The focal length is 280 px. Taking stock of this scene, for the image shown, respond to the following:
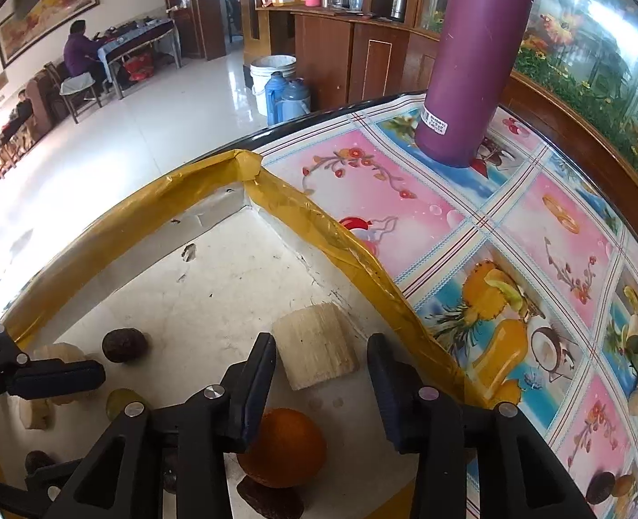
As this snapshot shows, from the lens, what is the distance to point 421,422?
6.6cm

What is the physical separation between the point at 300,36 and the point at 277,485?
160.3 cm

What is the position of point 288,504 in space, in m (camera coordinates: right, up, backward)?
(-0.013, -0.101, -0.079)

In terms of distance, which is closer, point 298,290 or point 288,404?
point 288,404

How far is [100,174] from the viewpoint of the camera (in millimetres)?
1404

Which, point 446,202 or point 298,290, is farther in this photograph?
point 446,202

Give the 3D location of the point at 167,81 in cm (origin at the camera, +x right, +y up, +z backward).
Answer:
(-167.7, 199.1, -223.8)

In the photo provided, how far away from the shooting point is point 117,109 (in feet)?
6.504

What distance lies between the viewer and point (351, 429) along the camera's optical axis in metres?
0.109

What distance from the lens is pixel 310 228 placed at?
0.127 metres

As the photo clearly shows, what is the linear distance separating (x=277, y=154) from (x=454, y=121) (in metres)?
0.147

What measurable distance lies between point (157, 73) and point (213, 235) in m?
3.912

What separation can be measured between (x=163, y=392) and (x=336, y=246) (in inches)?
4.58

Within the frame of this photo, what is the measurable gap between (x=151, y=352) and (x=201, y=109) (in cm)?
221.1

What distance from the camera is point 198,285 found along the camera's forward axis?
0.477ft

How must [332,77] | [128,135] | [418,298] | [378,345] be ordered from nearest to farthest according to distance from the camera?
[378,345], [418,298], [332,77], [128,135]

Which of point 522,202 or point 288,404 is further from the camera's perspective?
point 522,202

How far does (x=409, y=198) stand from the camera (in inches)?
7.49

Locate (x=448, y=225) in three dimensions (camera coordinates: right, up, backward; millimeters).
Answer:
(92, 25, -178)

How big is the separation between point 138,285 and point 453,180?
248 mm

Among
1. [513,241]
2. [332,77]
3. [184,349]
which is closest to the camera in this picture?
[184,349]

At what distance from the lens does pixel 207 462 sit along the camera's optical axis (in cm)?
4.7

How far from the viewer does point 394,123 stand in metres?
0.241
